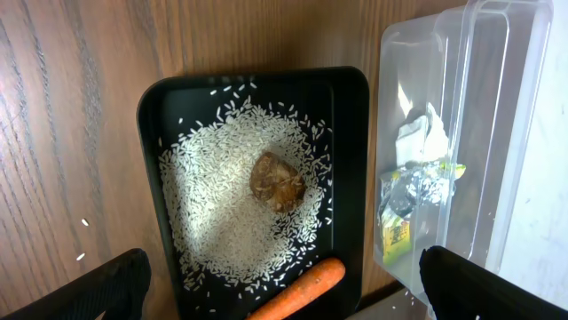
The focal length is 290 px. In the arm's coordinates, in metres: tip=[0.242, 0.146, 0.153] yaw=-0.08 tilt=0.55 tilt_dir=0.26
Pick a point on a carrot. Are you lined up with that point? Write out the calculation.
Carrot: pixel (297, 289)
Spot straight below the gripper: (183, 154)
Offset right in the picture ~ 0.101 m
Offset up in the picture ~ -0.157 m
Picture right, in the arm's axes = (cos(yaw), sin(yaw)) = (cos(-0.08), sin(-0.08)) = (0.997, -0.080)
Picture up, in the arm's axes = (-sin(yaw), cos(yaw)) = (0.080, 0.997)
Move = offset right * picture right + offset up * picture up = 0.101 * (0.997, -0.080) + (-0.157) * (0.080, 0.997) = (0.088, -0.165) m
Target = tip + move = (0.242, 0.146) + (0.088, -0.165) = (0.330, -0.019) m
Distance to move = sqrt(0.088**2 + (-0.165)**2) = 0.187 m
Lined up (within 0.02 m)? 0.187 >= 0.02, so no
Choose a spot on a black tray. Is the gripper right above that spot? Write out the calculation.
Black tray: pixel (160, 116)
Spot straight below the gripper: (183, 154)
Offset right in the picture ~ -0.014 m
Offset up in the picture ~ 0.031 m
Picture right, in the arm's axes = (cos(yaw), sin(yaw)) = (cos(-0.08), sin(-0.08)) = (0.997, -0.080)
Picture up, in the arm's axes = (-sin(yaw), cos(yaw)) = (0.080, 0.997)
Move = offset right * picture right + offset up * picture up = -0.014 * (0.997, -0.080) + 0.031 * (0.080, 0.997) = (-0.011, 0.032) m
Target = tip + move = (0.242, 0.146) + (-0.011, 0.032) = (0.231, 0.178) m
Distance to move = sqrt((-0.011)**2 + 0.032**2) = 0.034 m
Lined up (within 0.02 m)? 0.034 >= 0.02, so no
